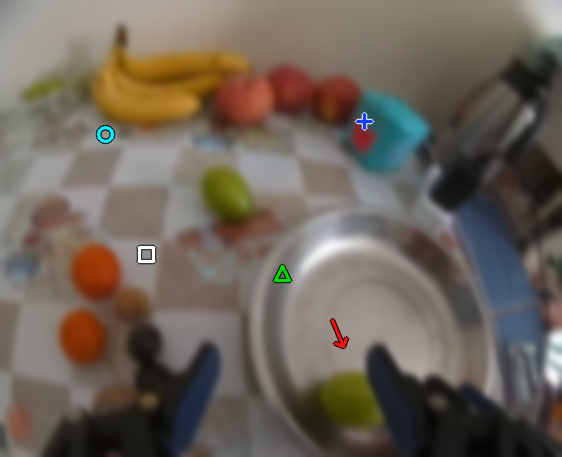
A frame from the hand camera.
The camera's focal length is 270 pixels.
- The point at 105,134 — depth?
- 27.8 cm
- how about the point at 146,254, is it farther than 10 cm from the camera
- Yes
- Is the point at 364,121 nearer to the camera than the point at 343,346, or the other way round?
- The point at 343,346
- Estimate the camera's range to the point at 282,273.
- 19.8 cm
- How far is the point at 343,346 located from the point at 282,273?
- 7.8 cm
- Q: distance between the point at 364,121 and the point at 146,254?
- 28.9 cm
